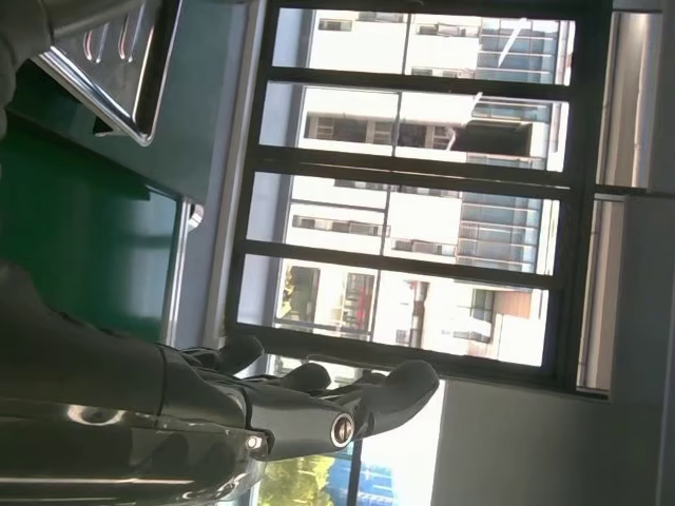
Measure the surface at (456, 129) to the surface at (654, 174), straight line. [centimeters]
93.1 centimeters
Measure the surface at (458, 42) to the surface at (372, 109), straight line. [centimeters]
55.9 centimeters
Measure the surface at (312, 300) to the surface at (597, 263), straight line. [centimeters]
143.7 centimeters
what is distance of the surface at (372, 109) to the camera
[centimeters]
258.8 centimeters
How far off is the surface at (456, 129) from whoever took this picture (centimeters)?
247.5 centimeters
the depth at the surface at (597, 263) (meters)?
2.235 meters
